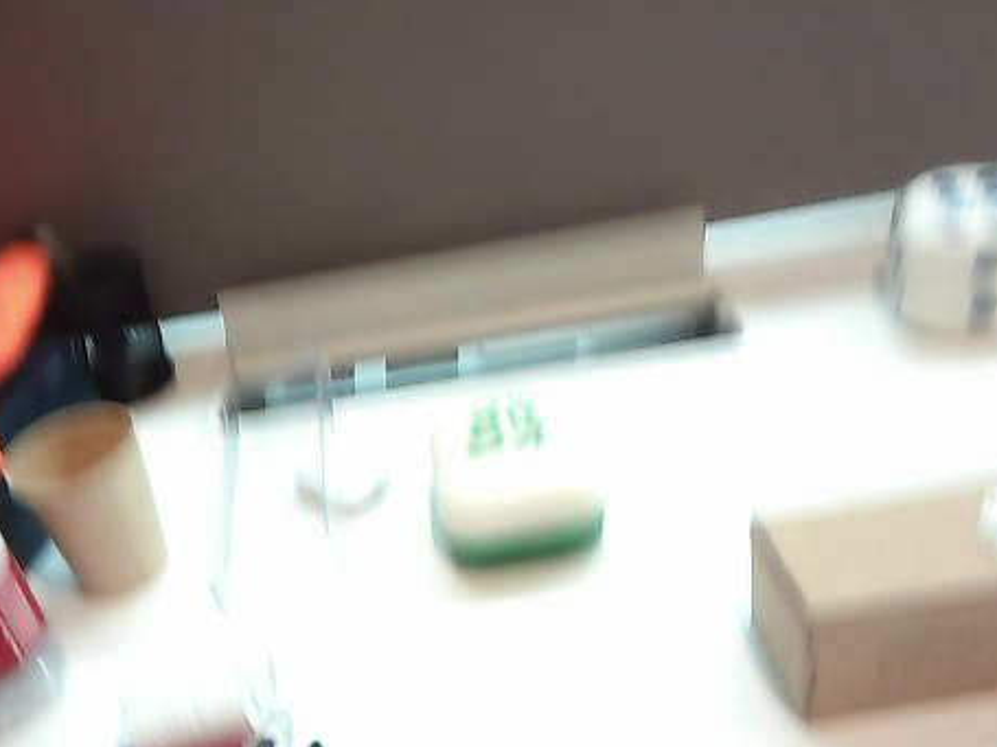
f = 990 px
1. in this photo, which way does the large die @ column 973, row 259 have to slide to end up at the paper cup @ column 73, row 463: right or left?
Left
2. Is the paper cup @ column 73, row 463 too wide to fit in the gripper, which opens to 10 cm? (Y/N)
N
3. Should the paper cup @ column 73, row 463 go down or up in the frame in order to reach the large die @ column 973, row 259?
Up
